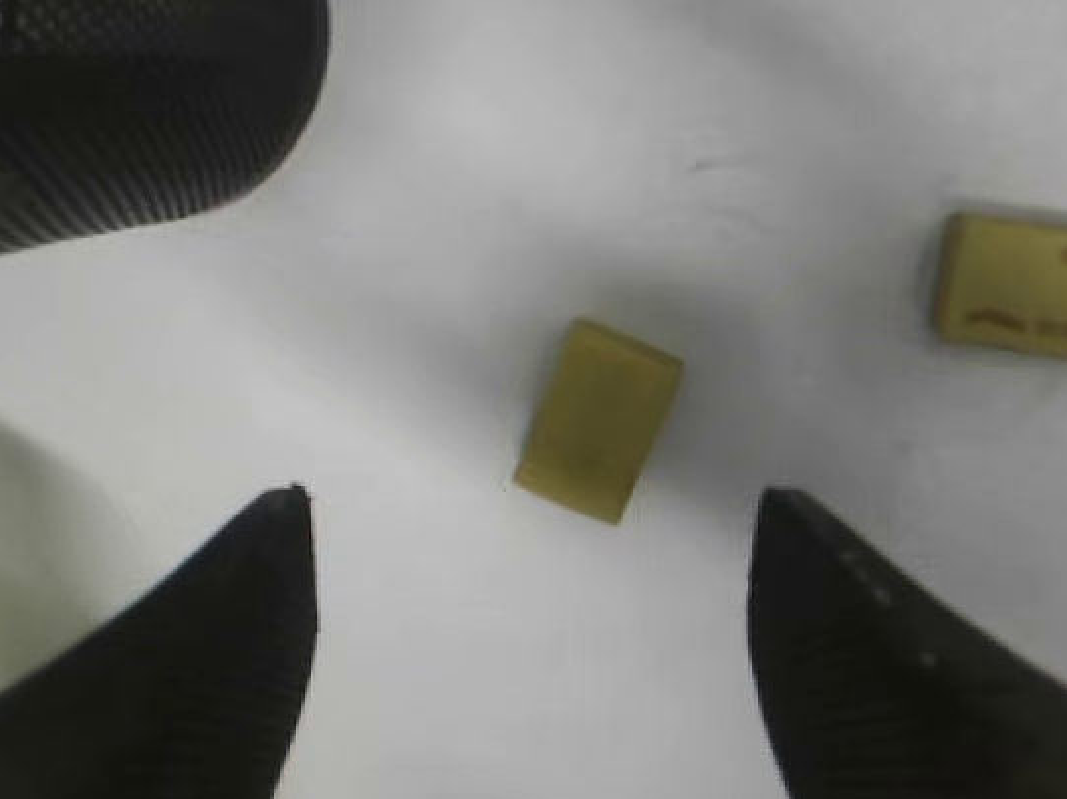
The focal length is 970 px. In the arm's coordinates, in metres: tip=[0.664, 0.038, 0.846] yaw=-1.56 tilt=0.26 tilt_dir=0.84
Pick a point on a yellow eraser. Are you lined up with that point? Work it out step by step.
Yellow eraser: at (599, 421)
Where the gripper would land: (590, 413)
Error right in the picture ≈ 0.002 m
Error up in the picture ≈ -0.002 m
Picture right, in the arm's axes = (cos(yaw), sin(yaw)) = (cos(-1.56), sin(-1.56)) = (0.011, -1.000)
Picture up, in the arm's axes = (-sin(yaw), cos(yaw)) = (1.000, 0.011)
Move = error right × picture right + error up × picture up = 0.002 × (0.011, -1.000) + (-0.002) × (1.000, 0.011) = (-0.002, -0.002) m
Goal = tip + move = (0.664, 0.038) + (-0.002, -0.002) = (0.662, 0.036) m
Distance to move = √((-0.002)² + (-0.002)²) = 0.003 m
Lined up (within 0.02 m)? 0.003 < 0.02, so yes
